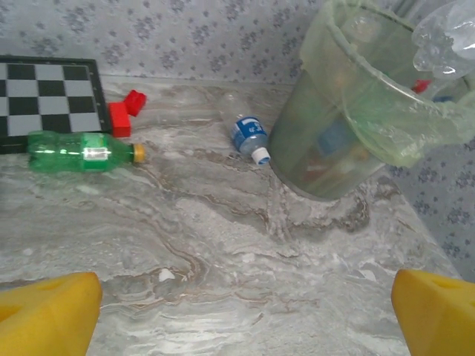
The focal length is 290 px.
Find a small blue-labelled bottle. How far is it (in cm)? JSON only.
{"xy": [249, 136], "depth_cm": 55.4}
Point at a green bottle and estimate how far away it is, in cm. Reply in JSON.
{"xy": [78, 151], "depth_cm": 41.8}
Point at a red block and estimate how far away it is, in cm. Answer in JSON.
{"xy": [122, 115], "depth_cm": 51.3}
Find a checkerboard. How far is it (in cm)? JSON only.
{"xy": [44, 89], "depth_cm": 47.6}
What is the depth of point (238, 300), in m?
0.430
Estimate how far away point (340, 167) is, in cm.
50.0
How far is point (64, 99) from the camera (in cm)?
47.8
